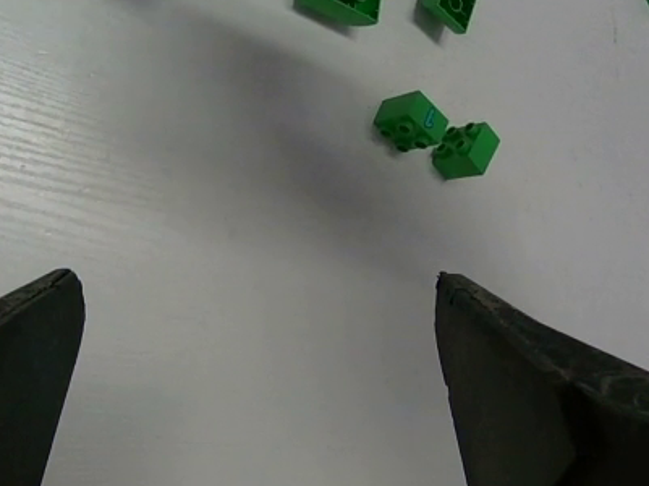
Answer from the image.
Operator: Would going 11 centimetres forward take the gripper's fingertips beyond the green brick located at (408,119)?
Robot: No
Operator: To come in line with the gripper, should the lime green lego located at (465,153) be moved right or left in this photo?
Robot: left
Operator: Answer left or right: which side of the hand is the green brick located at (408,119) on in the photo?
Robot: right
